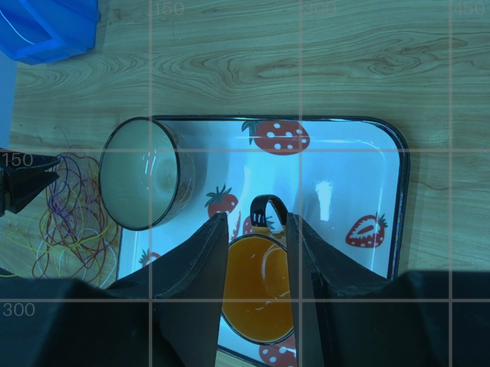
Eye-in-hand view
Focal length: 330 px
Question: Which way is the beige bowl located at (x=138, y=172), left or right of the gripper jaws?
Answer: Left

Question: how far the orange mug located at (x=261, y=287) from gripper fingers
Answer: 21.4 centimetres

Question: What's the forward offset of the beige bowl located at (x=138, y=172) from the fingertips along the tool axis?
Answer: 19.7 centimetres

